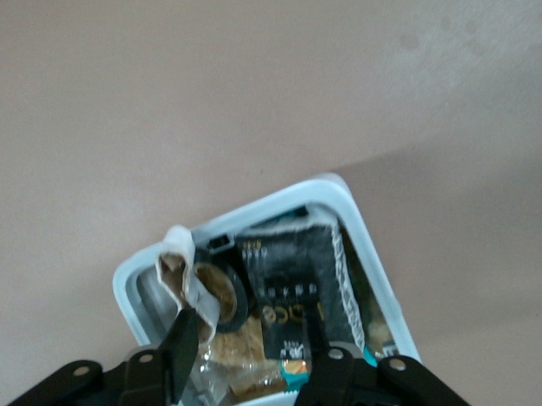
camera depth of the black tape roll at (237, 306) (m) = 0.18
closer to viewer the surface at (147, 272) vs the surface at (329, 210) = surface at (329, 210)
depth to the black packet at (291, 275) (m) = 0.15
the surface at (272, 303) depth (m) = 0.15
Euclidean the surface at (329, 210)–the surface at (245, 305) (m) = 0.07
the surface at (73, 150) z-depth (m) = 0.32
